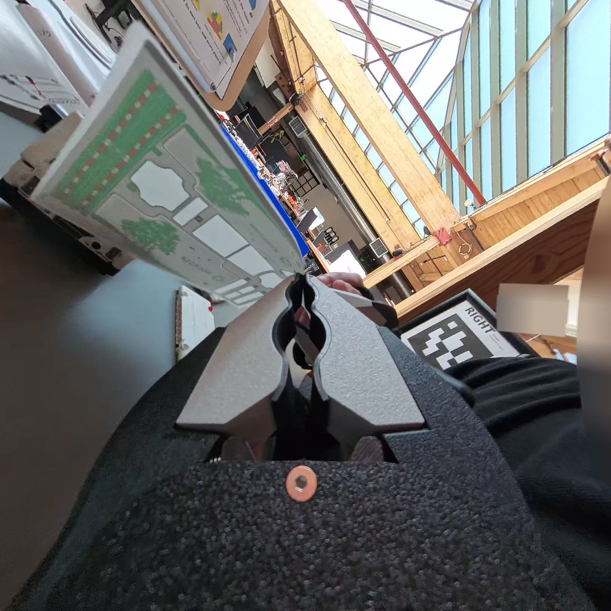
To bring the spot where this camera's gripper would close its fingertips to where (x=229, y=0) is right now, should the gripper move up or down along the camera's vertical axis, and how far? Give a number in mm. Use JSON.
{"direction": "up", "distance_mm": 516}

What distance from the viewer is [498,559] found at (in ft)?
0.134

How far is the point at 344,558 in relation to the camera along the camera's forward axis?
41 mm

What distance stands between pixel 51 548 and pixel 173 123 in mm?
162

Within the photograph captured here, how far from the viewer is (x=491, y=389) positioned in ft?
0.976

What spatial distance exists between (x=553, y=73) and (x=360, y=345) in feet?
19.417

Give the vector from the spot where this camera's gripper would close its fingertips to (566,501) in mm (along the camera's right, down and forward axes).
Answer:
(186, 154, 30)

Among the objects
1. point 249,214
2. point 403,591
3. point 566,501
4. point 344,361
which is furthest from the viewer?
point 566,501

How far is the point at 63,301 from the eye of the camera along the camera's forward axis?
15.2 cm

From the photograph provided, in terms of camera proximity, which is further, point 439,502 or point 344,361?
point 344,361

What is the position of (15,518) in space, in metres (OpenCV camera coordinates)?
(-0.105, 0.077, 0.093)

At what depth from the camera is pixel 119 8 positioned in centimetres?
386.2

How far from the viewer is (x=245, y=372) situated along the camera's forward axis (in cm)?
7.8

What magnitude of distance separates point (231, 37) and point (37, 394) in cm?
64.7

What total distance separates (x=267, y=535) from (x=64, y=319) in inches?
6.69

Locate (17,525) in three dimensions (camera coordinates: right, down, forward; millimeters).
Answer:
(-104, 79, 92)

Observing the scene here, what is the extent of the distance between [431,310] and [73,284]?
80.1 centimetres

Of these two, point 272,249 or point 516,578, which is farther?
point 272,249

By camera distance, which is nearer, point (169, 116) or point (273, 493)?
point (273, 493)

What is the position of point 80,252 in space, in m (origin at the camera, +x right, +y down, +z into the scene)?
(-0.145, -0.034, 0.166)

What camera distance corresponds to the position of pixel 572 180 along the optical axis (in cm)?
269.4

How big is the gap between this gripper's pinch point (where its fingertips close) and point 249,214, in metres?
0.051

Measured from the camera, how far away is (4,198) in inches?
5.64

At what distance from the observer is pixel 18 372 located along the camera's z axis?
116mm

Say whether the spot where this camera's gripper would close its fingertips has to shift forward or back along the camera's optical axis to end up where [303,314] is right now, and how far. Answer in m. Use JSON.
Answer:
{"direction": "forward", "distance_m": 0.049}

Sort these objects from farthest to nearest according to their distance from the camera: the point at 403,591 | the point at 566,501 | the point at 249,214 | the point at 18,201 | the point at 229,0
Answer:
the point at 229,0 > the point at 566,501 > the point at 18,201 > the point at 249,214 > the point at 403,591

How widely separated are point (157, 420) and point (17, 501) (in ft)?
0.287
